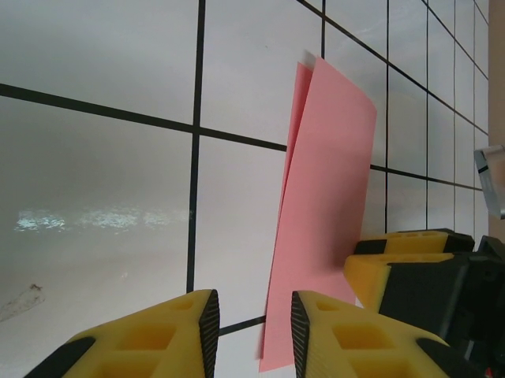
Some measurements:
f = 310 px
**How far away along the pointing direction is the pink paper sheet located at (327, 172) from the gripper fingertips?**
5.3 inches

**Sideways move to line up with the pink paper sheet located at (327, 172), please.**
2.0 inches right

